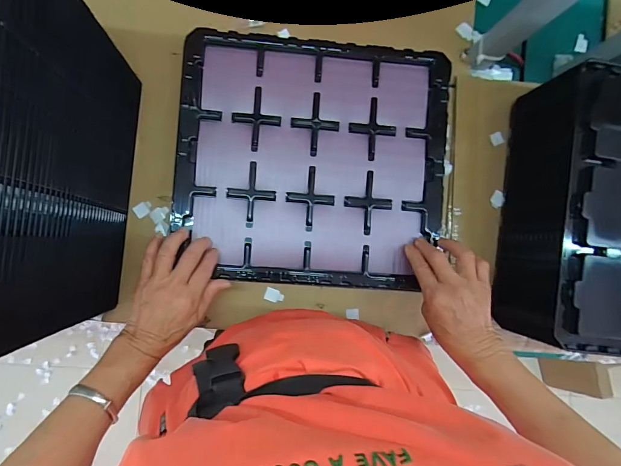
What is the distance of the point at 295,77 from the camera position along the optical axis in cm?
49.1

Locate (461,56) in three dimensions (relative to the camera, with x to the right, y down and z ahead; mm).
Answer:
(231, -272, 558)

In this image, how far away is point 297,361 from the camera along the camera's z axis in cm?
29.2

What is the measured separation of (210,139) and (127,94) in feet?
0.41

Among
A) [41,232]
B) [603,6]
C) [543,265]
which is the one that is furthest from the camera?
[603,6]

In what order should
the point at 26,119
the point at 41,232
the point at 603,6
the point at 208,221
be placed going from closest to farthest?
the point at 26,119
the point at 41,232
the point at 208,221
the point at 603,6

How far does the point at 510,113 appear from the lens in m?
0.55

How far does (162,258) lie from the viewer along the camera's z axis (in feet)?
1.30

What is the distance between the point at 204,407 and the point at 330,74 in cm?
44.2

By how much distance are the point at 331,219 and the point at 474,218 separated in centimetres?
22.3

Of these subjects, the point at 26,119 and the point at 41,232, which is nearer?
the point at 26,119

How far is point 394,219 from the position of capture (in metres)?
0.50

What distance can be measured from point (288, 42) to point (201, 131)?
17.4 cm

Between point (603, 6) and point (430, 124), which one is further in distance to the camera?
point (603, 6)

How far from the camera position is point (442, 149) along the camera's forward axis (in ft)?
1.67

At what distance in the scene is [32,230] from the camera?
28.1 centimetres

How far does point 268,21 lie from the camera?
0.51m

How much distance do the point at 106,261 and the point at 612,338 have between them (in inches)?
24.88

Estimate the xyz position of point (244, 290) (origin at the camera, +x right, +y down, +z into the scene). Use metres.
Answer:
(-0.096, 0.083, 0.496)

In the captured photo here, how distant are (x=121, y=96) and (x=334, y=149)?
28.9cm

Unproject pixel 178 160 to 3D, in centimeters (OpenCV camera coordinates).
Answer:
(-18.3, -10.0, 46.4)

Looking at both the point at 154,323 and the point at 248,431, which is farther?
the point at 154,323

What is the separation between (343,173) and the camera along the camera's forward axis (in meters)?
0.49
